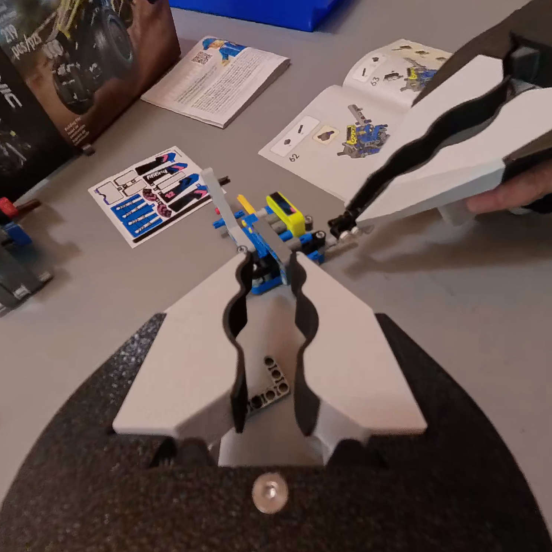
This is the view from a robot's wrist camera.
Query: Estimate the extra distance from the camera to the surface at <28, 353> compared with the surface at <35, 450>.
Result: 11.7 centimeters
Query: Can you tell how far the surface at <30, 271> is from the camera?
Result: 20.6 centimeters
Query: Could you estimate how far the surface at <436, 55> is from the camera?
Result: 34.7 centimeters
Query: What's the distance to the surface at <348, 384> from the camera position?
Result: 7.2 centimeters
Query: Depth estimate for the surface at <82, 396>, please.
Result: 6.8 centimeters
Query: How much distance separates the camera from the surface at <316, 392>?
Result: 7.0 centimeters
Query: The surface at <82, 396> is how far from the surface at <348, 384>?
Result: 6.3 centimeters
